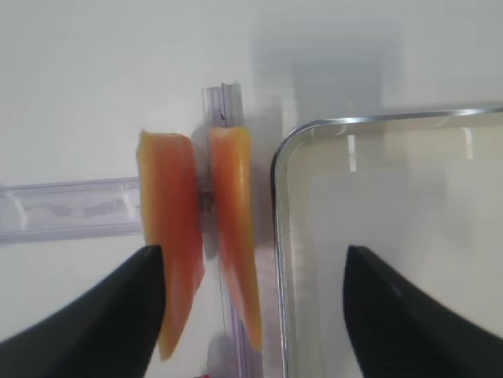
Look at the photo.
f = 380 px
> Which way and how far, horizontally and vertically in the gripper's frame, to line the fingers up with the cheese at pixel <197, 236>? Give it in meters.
In the gripper's frame, pointing the fingers straight at the cheese at pixel <197, 236> calls for a shift of 0.030m left and 0.040m down.
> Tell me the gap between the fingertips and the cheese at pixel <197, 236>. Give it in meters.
The fingertips are 0.095m from the cheese at pixel <197, 236>.
